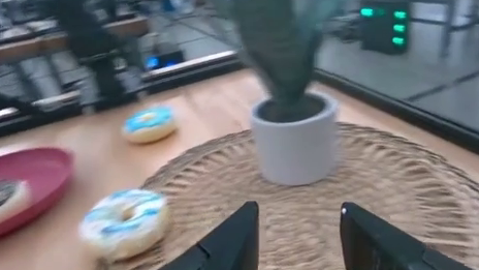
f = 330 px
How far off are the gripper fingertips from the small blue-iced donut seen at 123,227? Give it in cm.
24.5 cm

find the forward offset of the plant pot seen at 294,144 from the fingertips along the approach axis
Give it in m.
0.234 m

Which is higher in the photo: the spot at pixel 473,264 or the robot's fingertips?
the robot's fingertips

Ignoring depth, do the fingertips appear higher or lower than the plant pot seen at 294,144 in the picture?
lower

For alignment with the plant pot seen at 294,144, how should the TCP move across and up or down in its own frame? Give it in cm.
right: 1.9 cm, then down: 4.1 cm

